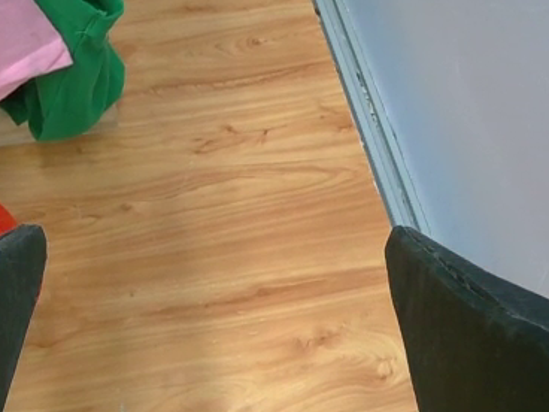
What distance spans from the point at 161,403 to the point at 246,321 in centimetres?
10.5

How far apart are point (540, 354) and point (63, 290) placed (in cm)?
52.3

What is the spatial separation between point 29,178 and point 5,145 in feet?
0.156

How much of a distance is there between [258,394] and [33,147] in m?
0.338

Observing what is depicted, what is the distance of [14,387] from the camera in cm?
50.5

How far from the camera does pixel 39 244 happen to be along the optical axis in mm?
148

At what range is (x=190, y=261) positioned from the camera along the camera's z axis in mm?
570

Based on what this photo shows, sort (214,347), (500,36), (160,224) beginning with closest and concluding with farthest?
(500,36) → (214,347) → (160,224)

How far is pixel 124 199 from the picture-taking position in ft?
1.923

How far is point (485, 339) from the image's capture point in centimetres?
9.7

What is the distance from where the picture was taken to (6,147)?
59.1cm

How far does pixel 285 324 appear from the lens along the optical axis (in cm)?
55.8

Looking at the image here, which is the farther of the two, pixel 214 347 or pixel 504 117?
pixel 214 347

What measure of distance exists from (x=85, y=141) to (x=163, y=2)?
211 mm

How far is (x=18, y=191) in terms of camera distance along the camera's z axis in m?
0.574

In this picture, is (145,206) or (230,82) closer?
(145,206)

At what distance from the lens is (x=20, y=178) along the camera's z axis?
1.904 feet

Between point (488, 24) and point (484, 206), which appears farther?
point (484, 206)

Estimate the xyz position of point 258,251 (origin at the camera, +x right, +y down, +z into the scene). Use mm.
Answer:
(-16, 45, 583)

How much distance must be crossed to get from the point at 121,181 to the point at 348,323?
0.267 meters

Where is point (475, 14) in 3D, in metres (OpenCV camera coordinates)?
(0.173, -0.165, 0.500)

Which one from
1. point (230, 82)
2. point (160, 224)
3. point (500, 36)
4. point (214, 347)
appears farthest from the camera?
point (230, 82)

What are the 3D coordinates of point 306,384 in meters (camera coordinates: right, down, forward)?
(0.028, 0.161, 0.540)
